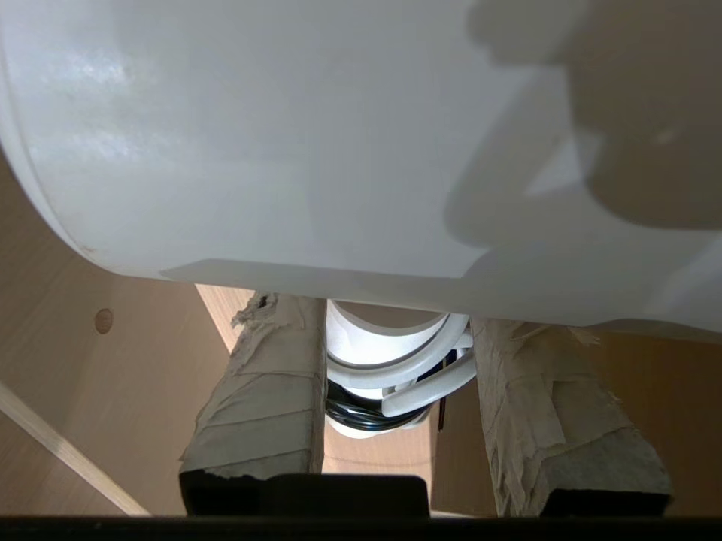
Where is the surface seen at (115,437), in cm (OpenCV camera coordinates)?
(-13.5, 9.2, 26.3)

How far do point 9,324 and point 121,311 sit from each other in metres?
0.068

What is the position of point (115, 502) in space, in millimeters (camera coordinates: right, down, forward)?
(-142, 135, 277)

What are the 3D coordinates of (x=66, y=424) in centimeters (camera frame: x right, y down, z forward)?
(-14.3, 7.5, 23.2)

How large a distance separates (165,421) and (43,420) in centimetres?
9.1

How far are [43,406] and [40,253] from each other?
0.070 meters

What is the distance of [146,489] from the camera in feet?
0.941

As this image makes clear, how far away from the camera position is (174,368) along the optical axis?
1.032 feet

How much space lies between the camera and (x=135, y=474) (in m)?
0.278

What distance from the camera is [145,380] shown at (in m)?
0.286

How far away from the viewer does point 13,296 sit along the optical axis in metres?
0.206

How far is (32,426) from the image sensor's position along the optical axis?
22.0 cm

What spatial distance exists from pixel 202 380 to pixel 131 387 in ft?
0.244

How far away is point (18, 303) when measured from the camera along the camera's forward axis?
8.16 inches

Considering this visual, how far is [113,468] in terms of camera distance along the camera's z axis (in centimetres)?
26.2

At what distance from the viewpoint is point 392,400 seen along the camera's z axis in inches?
5.70
